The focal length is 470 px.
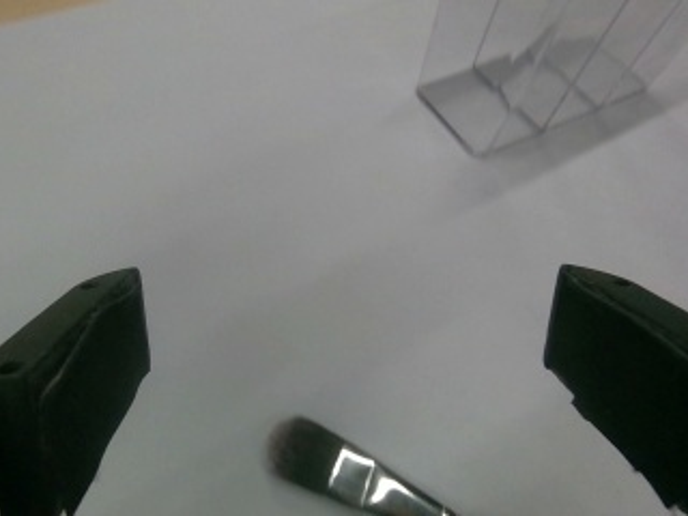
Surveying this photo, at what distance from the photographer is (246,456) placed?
6.33 inches

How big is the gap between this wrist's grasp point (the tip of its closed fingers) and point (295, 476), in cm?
8.2

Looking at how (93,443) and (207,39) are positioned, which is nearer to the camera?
(93,443)

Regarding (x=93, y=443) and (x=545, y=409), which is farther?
(x=545, y=409)

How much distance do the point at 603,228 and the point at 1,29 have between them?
349 mm

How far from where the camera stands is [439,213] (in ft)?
0.73

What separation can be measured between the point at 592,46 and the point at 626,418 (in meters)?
0.18

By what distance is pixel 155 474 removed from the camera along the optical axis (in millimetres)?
154

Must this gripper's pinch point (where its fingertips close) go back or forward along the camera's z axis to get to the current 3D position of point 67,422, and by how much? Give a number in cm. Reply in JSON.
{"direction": "back", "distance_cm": 5.2}

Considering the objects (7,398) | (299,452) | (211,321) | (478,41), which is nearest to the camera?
(7,398)

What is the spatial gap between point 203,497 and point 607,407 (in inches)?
5.03

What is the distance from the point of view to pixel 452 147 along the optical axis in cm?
24.5

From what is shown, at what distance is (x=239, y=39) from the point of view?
0.27m

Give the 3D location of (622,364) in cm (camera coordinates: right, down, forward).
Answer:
(4.5, 1.8, 8.1)

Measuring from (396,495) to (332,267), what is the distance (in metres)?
0.09

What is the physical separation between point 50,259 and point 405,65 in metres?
0.21

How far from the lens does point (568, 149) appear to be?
252 mm

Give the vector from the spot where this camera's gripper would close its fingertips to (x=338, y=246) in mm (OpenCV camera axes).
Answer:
(-2, -13, 94)

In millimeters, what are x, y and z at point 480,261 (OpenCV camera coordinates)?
(59, 1, 212)

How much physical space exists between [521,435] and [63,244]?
0.20m

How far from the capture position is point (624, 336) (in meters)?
0.08

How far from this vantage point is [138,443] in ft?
0.52

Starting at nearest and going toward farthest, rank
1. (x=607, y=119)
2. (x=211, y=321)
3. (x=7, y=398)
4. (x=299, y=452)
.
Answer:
(x=7, y=398) → (x=299, y=452) → (x=211, y=321) → (x=607, y=119)

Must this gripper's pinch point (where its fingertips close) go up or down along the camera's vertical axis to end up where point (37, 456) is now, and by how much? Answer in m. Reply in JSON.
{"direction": "down", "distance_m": 0.018}

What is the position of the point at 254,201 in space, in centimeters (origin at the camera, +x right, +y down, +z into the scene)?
(-4.2, -2.7, 21.6)

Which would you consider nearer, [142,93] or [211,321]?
[211,321]

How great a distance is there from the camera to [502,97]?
21.3 centimetres
